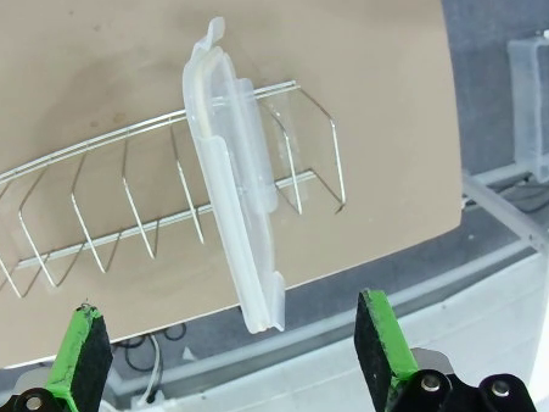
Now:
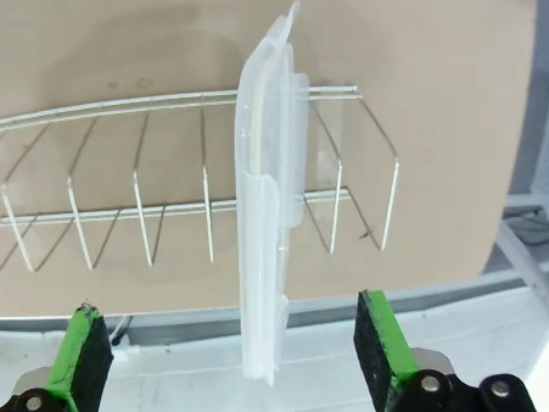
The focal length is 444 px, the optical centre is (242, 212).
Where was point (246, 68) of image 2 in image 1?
[185, 69]
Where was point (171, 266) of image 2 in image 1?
[175, 275]
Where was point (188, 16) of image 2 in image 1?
[142, 54]
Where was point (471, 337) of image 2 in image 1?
[494, 314]
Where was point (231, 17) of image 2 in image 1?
[177, 47]
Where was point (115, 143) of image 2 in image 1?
[104, 173]
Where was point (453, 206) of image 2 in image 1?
[412, 166]
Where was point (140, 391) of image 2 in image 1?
out of view
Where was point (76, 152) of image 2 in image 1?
[73, 189]
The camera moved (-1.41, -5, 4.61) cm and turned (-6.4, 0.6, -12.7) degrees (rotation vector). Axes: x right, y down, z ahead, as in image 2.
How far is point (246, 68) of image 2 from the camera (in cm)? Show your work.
Match in image 1: (185, 69)
Lens distortion: too large to triangulate
Depth ≈ 17.3 cm
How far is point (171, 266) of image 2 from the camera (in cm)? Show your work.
Match in image 1: (175, 275)
Lens distortion: small
Without the rotation = (175, 275) rotated by (6.4, -0.6, 12.7) degrees = (164, 209)
Shift in y = 209 - 266 = -57 px
Pixels from centre = 209 - 212 = -3 px
Depth = (focal length × move down - pixels from centre × move ahead) / shift = (444 × (-5) - (-3) × 4.61) / (-57) = (-2220 - (-13.83)) / (-57) = -2206.17 / (-57) = 38.7 cm
